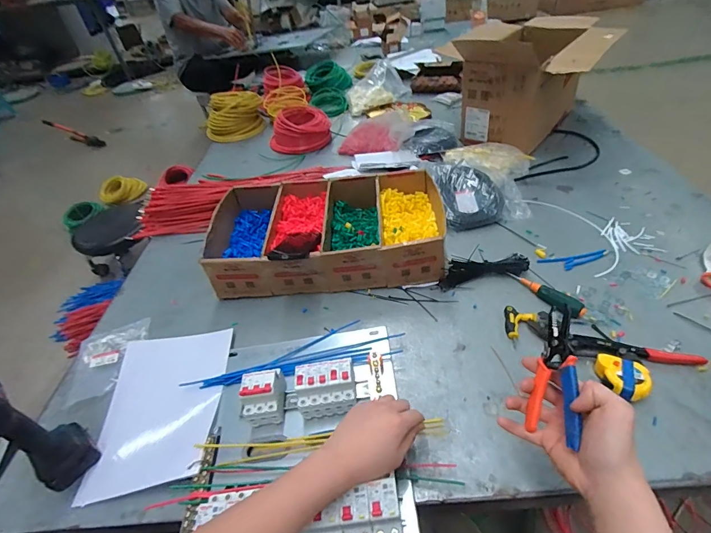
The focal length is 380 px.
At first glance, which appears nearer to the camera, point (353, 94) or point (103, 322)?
point (103, 322)

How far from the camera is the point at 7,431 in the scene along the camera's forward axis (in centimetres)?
47.7

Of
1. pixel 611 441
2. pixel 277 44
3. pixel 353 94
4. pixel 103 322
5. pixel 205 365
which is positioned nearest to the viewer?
pixel 611 441

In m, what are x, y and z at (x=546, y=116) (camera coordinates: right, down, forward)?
(0.648, -0.507, 1.271)

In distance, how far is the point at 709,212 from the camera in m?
0.90

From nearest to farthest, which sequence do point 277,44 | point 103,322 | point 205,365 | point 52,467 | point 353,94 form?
point 52,467 < point 205,365 < point 103,322 < point 353,94 < point 277,44

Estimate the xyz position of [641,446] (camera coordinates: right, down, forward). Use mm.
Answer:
(419, 264, 527)

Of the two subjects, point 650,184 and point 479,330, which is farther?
point 650,184

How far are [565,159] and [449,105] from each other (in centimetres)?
63.2

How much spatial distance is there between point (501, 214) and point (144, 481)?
3.039 ft

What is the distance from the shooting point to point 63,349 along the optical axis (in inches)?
52.03

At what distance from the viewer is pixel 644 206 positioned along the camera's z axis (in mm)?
946

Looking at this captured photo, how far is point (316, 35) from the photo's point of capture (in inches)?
101.05

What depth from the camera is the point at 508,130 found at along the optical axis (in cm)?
119.4

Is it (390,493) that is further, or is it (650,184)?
(650,184)

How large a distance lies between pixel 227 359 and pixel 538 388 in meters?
0.53

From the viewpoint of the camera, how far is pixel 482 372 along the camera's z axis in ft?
2.12

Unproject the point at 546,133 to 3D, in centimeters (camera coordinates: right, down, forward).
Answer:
(65.9, -45.7, 129.4)

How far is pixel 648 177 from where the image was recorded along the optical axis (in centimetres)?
104.1

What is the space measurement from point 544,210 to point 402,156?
1.573 feet

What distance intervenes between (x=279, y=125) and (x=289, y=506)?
132.3 centimetres

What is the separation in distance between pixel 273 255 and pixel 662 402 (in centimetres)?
71.0

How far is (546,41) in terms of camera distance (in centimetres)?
144.5
